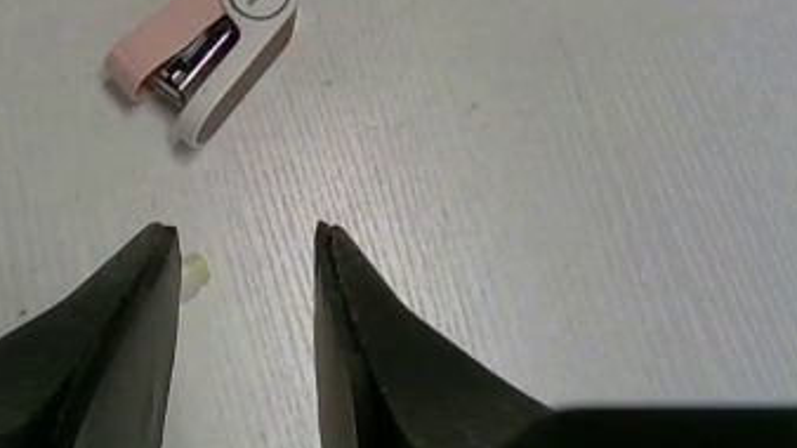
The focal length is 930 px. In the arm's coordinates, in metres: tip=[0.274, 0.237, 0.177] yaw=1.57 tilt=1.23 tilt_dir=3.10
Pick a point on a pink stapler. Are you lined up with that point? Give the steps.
Pink stapler: at (201, 50)
Spot straight below the gripper: (210, 362)
Error right in the image ≈ -0.007 m
Error up in the image ≈ 0.100 m
Image right, in the arm's axes = (cos(yaw), sin(yaw)) = (cos(1.57), sin(1.57)) = (0.001, 1.000)
Image up, in the arm's axes = (-sin(yaw), cos(yaw)) = (-1.000, 0.001)
Move = error right * image right + error up * image up = -0.007 * (0.001, 1.000) + 0.100 * (-1.000, 0.001) = (-0.100, -0.007) m
Target = tip + move = (0.274, 0.237) + (-0.100, -0.007) = (0.174, 0.230) m
Distance to move = sqrt((-0.100)^2 + (-0.007)^2) = 0.100 m
Lined up (within 0.02 m)? 0.100 >= 0.02, so no
